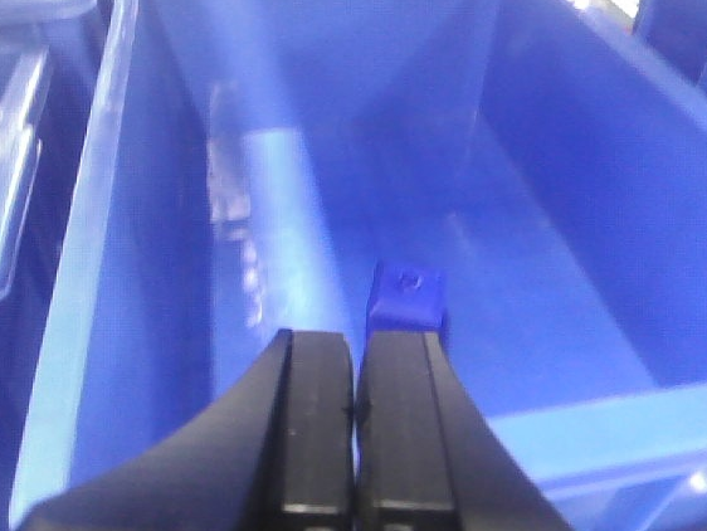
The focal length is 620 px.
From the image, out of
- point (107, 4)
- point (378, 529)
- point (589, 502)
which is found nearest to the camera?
point (378, 529)

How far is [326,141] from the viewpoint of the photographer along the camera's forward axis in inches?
24.25

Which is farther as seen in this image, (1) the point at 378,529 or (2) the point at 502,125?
(2) the point at 502,125

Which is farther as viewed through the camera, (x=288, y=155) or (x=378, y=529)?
(x=288, y=155)

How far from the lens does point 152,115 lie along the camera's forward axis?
445 mm

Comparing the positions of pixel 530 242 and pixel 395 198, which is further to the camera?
pixel 395 198

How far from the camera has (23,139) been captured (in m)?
0.344

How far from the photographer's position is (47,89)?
1.322ft

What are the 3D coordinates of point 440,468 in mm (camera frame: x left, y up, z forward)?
(-11, -25, 81)

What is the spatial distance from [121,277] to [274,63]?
341 mm

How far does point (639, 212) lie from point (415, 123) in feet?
0.912

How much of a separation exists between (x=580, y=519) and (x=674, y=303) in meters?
0.178

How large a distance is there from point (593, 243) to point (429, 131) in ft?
0.728

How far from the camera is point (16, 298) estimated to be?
0.300 meters

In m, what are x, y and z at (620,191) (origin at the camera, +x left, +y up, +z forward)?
(-0.183, 0.051, 0.431)

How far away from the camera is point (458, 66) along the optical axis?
614 millimetres

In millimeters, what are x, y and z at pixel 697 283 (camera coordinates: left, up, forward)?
(-201, -10, 373)

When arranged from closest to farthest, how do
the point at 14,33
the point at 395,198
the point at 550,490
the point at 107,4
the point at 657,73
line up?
the point at 550,490 < the point at 657,73 < the point at 14,33 < the point at 107,4 < the point at 395,198

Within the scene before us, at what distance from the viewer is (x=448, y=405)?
0.096 meters

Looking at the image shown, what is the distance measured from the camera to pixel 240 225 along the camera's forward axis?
530 millimetres

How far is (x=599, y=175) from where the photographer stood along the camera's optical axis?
0.455 metres

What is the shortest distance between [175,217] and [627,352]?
0.339 meters

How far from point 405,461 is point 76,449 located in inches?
6.63
